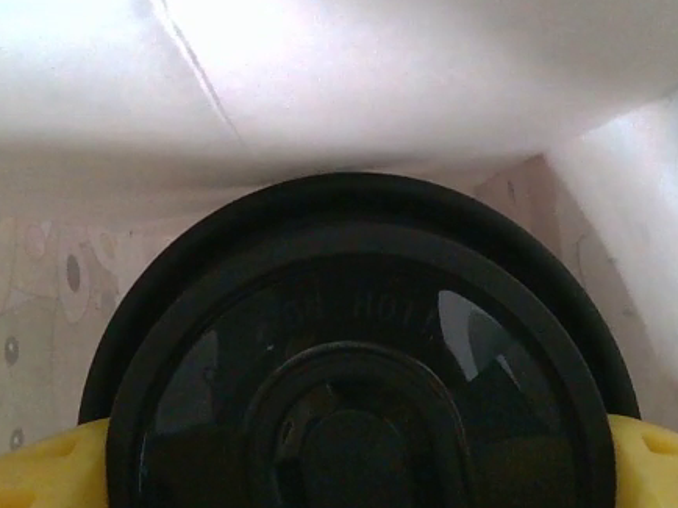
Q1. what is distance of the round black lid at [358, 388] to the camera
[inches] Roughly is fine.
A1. about 3 inches

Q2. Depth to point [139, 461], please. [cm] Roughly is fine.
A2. about 8 centimetres

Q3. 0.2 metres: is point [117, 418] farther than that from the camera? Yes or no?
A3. no

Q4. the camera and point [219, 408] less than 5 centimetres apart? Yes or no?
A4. no

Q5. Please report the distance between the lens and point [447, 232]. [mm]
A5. about 91 millimetres

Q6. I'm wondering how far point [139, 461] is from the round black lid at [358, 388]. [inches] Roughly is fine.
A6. about 1 inch

